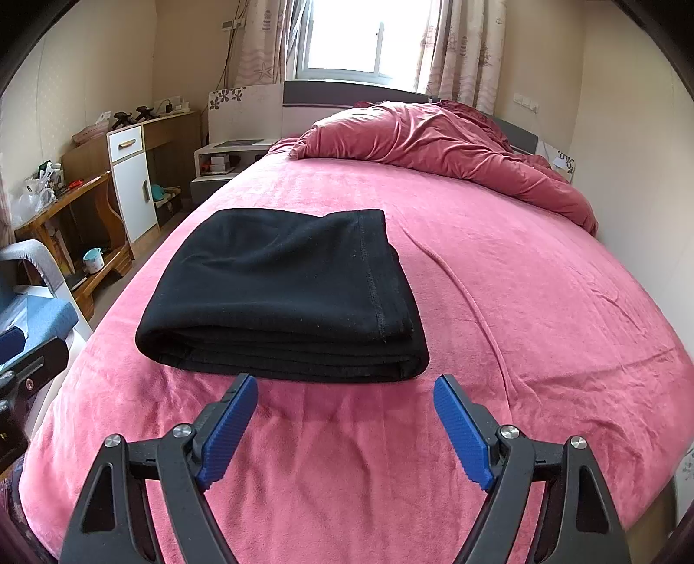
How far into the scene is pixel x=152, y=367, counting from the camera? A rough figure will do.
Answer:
Around 23 cm.
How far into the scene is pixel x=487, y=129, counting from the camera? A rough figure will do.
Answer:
Around 133 cm.
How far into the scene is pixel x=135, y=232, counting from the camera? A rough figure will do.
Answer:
Around 105 cm.
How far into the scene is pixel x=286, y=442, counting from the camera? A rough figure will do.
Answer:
Around 21 cm.
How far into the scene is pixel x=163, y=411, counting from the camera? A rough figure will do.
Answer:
Around 20 cm.
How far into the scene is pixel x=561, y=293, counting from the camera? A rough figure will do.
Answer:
Around 44 cm.
